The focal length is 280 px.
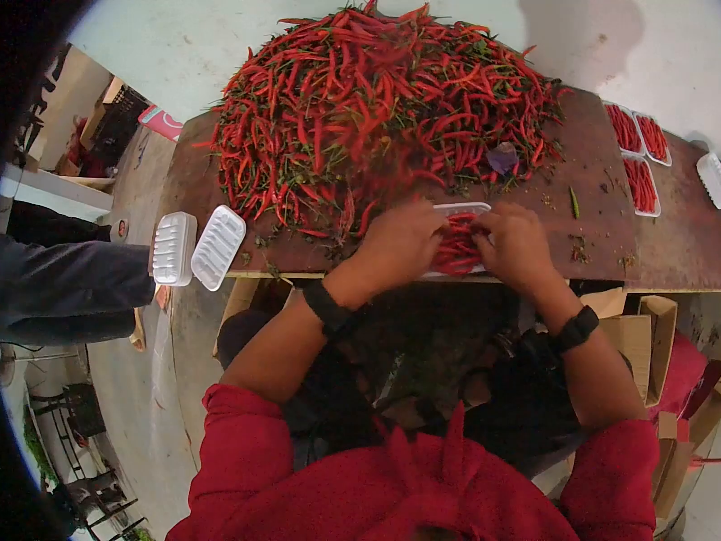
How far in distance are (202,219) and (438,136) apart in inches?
17.71

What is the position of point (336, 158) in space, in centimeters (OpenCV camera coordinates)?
(-3.8, -15.5, 36.2)

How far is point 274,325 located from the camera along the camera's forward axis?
0.277 meters

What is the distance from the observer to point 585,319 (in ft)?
0.694

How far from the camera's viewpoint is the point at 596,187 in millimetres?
316

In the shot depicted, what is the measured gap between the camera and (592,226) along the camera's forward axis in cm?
31.4

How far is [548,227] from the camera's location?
13.16 inches

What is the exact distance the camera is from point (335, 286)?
28.5 cm

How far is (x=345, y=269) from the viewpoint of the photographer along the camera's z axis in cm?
29.2

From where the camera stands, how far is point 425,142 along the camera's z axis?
36.3 centimetres

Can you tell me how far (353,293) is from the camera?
0.916ft

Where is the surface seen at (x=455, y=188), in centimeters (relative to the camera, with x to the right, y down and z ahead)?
(13.3, -12.0, 37.1)

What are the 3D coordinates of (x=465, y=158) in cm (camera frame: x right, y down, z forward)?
(14.7, -16.7, 36.1)

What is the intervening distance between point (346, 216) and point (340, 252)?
0.172 ft
